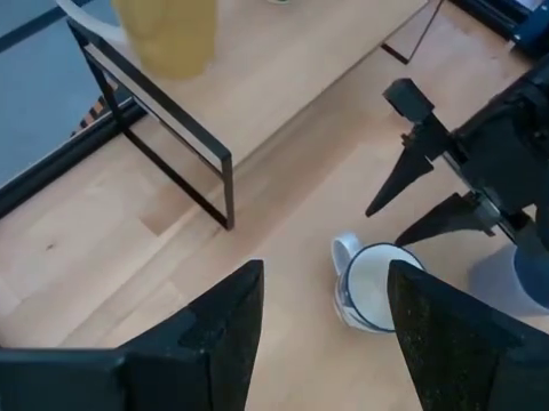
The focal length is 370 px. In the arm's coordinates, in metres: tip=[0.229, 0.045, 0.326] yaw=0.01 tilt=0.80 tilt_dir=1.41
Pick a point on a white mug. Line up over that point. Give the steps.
White mug: at (361, 262)
Where the gripper would land: (249, 352)
Offset right in the image ≈ 0.096 m
Offset up in the image ≈ 0.075 m
Image right, in the arm's axes = (cos(yaw), sin(yaw)) = (cos(0.01), sin(0.01)) = (1.000, 0.010)
Image up, in the arm's axes = (-sin(yaw), cos(yaw)) = (-0.010, 1.000)
Move = offset right * image right + offset up * image up = 0.096 * (1.000, 0.010) + 0.075 * (-0.010, 1.000) = (0.095, 0.076) m
Target = tip + move = (0.229, 0.045) + (0.095, 0.076) = (0.324, 0.121) m
Length of the move = sqrt(0.095^2 + 0.076^2) = 0.122 m
Already lined up (within 0.02 m)? 0.122 >= 0.02, so no
